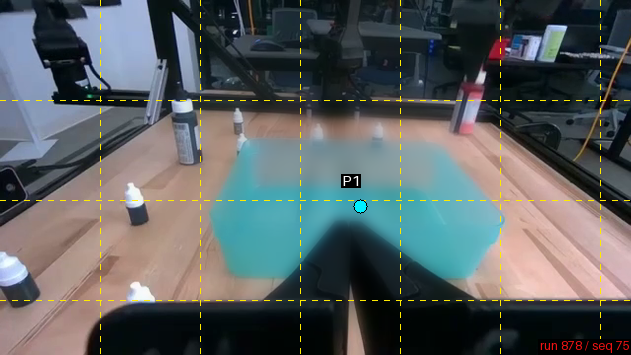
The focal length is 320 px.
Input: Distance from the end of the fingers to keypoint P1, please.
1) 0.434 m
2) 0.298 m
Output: 2)
